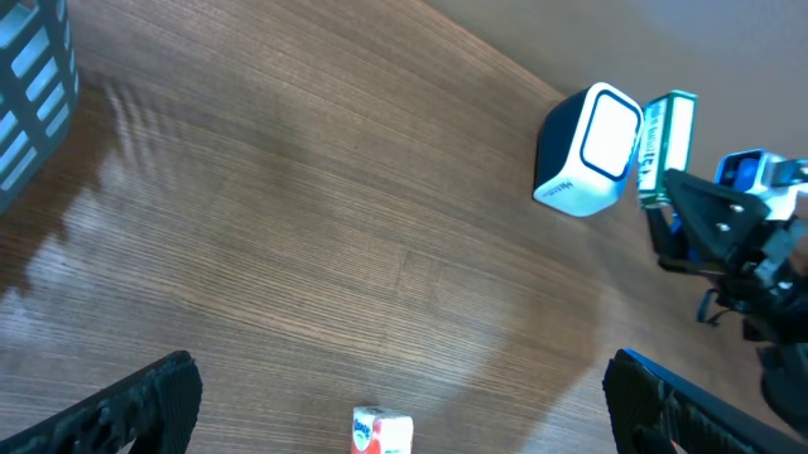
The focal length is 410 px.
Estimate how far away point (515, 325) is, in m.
0.412
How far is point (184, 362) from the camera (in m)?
0.090
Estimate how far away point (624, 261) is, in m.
0.516
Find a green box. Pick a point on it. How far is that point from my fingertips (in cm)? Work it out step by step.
Where the fingertips would meet: pixel (400, 373), depth: about 9.5 cm
Green box: pixel (669, 128), depth: about 35.0 cm
Forward = object depth - fingertip depth = 35.0 - 9.5 = 25.5 cm
Right of the fingertips: about 22.9 cm
Down from the fingertips: about -12.1 cm
Distance = sqrt(forward^2 + right^2 + down^2) = sqrt(25.5^2 + 22.9^2 + (-12.1)^2) = 36.3 cm
